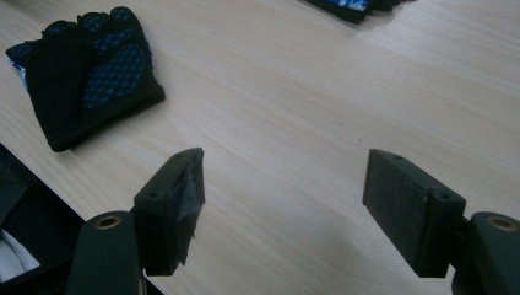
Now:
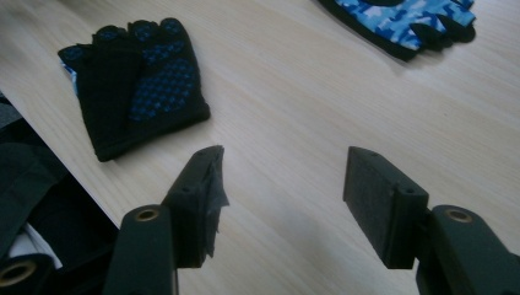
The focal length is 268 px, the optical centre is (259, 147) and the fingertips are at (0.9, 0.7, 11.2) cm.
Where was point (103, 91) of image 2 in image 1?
[53, 83]
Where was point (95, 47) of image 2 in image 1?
[44, 42]
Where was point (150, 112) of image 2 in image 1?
[102, 99]
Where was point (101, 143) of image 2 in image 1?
[53, 132]
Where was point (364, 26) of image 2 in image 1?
out of view
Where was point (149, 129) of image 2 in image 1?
[101, 115]
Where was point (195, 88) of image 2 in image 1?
[147, 71]
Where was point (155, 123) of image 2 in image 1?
[107, 108]
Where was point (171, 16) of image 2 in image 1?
[121, 5]
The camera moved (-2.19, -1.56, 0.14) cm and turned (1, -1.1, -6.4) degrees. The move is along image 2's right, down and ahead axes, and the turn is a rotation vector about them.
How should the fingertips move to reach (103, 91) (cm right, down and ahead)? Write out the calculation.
Same point in image 1: (53, 83)
Lens distortion: small
Corrected for the turn = (53, 83) rotated by (-1, 1.1, 6.4) degrees = (70, 67)
Shift in x = 70 - 103 = -33 px
Pixels from centre = 70 - 259 = -189 px
Depth = (focal length * move right - pixels from centre * move ahead) / shift = (268 * (-2.19) - (-189) * 0.14) / (-33) = (-586.92 - (-26.46)) / (-33) = -560.46 / (-33) = 17.0 cm
Right of the camera = (x - centre x) * depth / focal length = (103 - 259) * 17.0 / 268 = -9.9 cm
Down from the camera = (y - centre y) * depth / focal length = (91 - 147) * 17.0 / 268 = -3.6 cm
From the fingertips = (right, down, depth) - fingertips = (-9.9, -3.6, 17.0) - (0.9, 0.7, 11.2) = (-10.8, -4.3, 5.8) cm
If I closed now, would that point be between the fingertips? no
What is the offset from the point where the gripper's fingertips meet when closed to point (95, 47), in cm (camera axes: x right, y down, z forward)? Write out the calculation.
Same point in image 1: (44, 42)
Lens distortion: small
Corrected for the turn = (44, 42) rotated by (-1, 1.1, 6.4) degrees = (66, 26)
Shift in x = 66 - 95 = -29 px
Pixels from centre = 66 - 259 = -193 px
Depth = (focal length * move right - pixels from centre * move ahead) / shift = (268 * (-2.19) - (-193) * 0.14) / (-29) = (-586.92 - (-27.02)) / (-29) = -559.9 / (-29) = 19.3 cm
Right of the camera ~ -12.0 cm
Down from the camera ~ -7.3 cm
From the fingertips = (right, down, depth) - fingertips = (-12.0, -7.3, 19.3) - (0.9, 0.7, 11.2) = (-12.9, -8.0, 8.1) cm
If I closed now, would that point be between the fingertips? no
